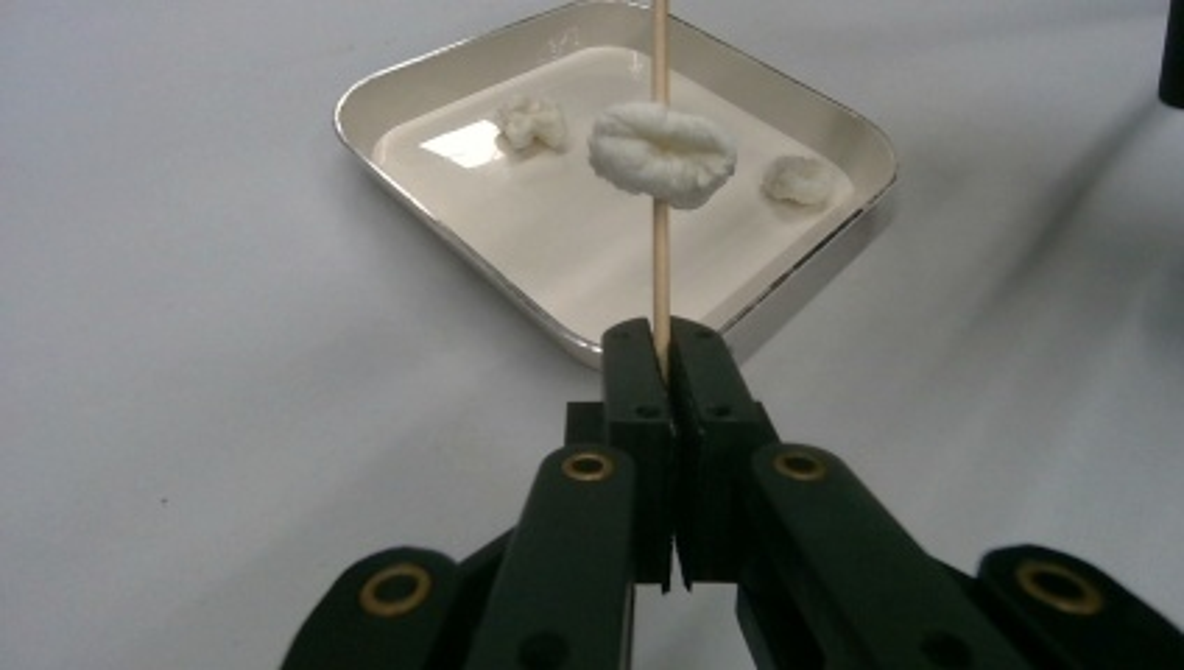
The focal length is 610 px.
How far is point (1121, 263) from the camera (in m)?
0.21
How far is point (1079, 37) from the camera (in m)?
0.32
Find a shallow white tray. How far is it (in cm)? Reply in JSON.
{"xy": [529, 216], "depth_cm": 19.5}
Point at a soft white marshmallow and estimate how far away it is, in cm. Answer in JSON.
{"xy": [531, 121], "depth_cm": 20.7}
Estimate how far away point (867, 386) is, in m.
0.17
